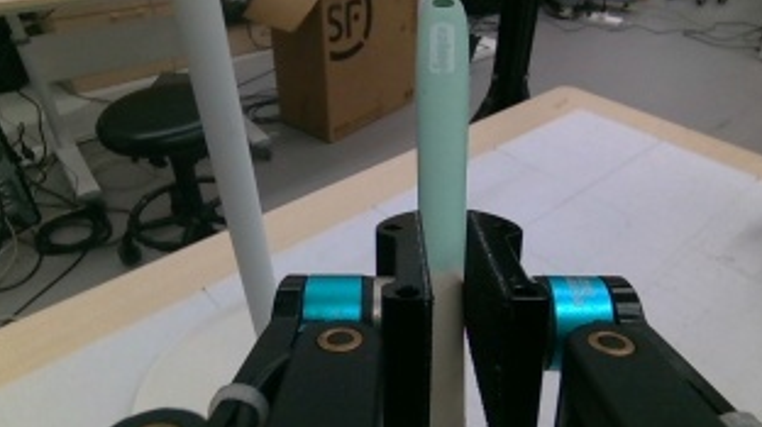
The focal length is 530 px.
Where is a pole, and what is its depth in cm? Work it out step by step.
Pixel: (223, 123)
Endpoints: (206, 138), (245, 129)
Size in the image = sqrt((245 - 206)**2 + (138 - 129)**2) = 40 px
Physical size ~ 1.8 cm
Depth = focal length * physical size / size in the image = 530 * 1.8 / 40 = 23.9 cm
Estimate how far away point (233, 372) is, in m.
0.392
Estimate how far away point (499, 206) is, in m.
0.592
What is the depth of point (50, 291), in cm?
138.6
